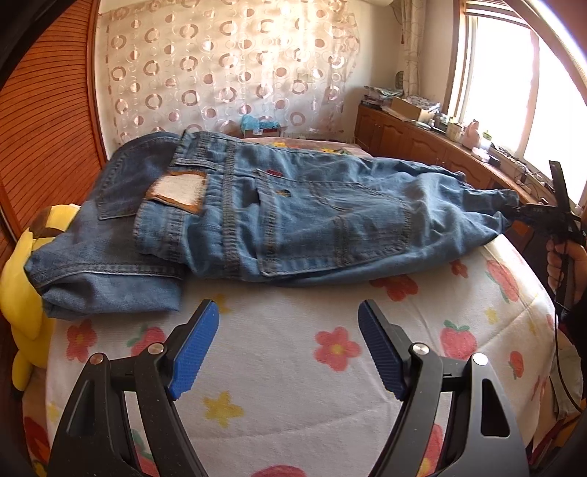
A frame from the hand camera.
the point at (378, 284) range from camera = 19 centimeters
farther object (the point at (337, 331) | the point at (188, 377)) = the point at (337, 331)
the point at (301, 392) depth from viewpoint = 12 centimeters
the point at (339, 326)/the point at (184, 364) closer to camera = the point at (184, 364)
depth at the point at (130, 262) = 14 centimeters
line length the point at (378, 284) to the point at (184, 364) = 17 centimeters
